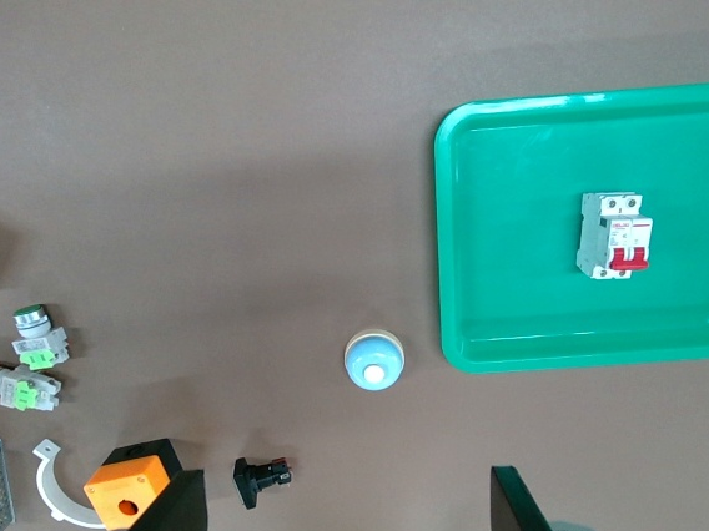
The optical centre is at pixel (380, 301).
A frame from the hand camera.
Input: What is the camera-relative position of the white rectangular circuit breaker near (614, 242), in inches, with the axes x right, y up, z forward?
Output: (8.0, 2.0, 16.4)
